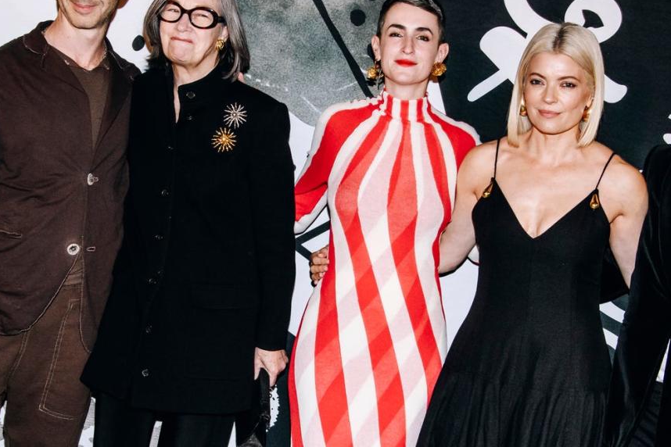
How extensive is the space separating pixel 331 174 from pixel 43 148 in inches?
37.1

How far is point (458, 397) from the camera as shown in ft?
8.66

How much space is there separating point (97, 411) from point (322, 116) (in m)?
1.23

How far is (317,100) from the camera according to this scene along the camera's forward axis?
3.42 metres

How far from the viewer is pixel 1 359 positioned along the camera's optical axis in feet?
9.03

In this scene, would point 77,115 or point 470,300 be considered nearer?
point 77,115

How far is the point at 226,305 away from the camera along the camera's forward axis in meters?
2.58

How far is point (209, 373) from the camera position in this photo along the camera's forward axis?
2.56m

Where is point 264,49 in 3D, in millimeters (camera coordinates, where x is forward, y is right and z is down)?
(3428, -286, -707)

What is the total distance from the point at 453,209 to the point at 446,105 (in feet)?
1.95

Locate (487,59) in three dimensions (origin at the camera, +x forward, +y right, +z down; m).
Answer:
(3.32, 0.61, -0.66)

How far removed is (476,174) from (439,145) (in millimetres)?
179

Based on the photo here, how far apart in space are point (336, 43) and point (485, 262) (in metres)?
1.21

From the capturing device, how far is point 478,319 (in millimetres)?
2674

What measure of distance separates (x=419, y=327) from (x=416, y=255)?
24cm

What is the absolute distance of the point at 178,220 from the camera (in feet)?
8.54

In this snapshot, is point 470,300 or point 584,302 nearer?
point 584,302

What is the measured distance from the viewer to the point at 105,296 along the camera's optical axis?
2.80 m

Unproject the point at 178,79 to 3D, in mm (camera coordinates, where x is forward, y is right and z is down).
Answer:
(2764, -508, -469)

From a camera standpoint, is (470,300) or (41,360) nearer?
(41,360)

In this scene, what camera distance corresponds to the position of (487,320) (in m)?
2.65
